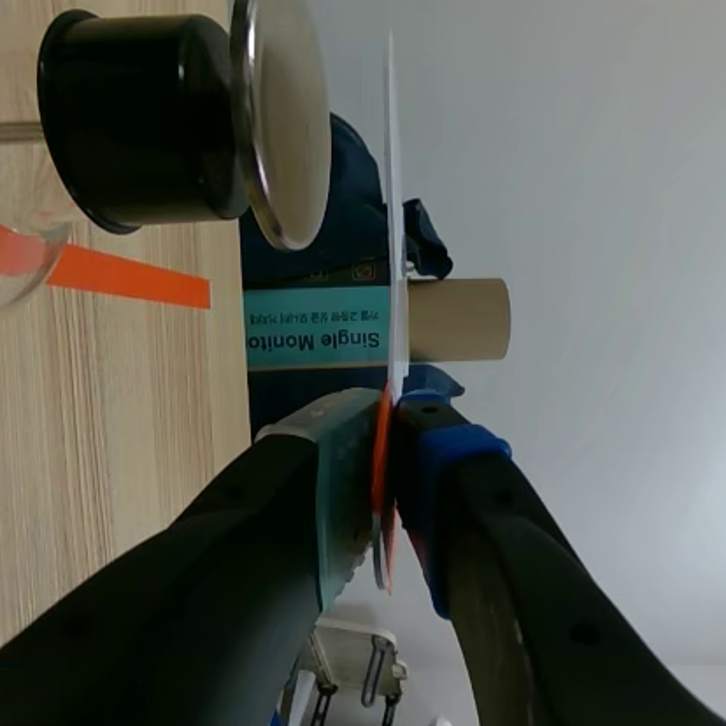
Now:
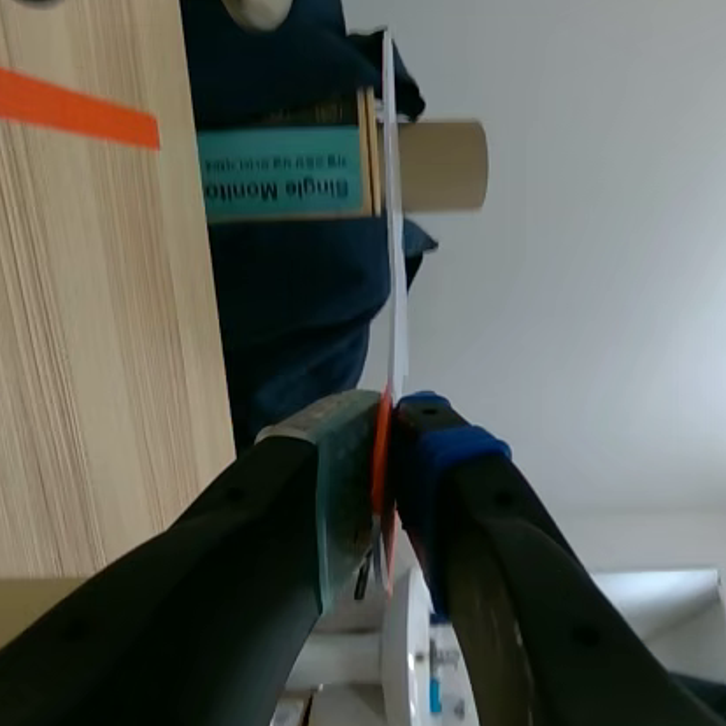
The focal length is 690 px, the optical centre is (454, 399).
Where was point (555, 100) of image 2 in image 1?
[576, 255]
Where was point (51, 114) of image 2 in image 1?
[119, 283]
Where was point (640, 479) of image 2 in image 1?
[677, 625]
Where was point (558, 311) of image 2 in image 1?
[585, 451]
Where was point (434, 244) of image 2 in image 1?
[460, 390]
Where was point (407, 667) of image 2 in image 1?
out of view
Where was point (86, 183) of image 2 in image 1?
[142, 340]
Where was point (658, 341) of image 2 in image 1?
[687, 481]
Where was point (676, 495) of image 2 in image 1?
[716, 643]
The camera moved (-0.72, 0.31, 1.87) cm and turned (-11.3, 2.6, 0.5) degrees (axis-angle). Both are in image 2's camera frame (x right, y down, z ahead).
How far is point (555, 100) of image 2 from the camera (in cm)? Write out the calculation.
Match in image 1: (576, 255)
Lens distortion: small
With the camera's turn undone = (576, 255) rotated by (11.3, -2.6, -0.5) degrees = (549, 105)
Shift in x = 549 - 555 = -6 px, too small to triangulate
Estimated depth ≈ 103.3 cm
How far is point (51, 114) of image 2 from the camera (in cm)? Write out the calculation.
Match in image 1: (119, 283)
Lens distortion: too large to triangulate
Estimated depth ≈ 29.9 cm
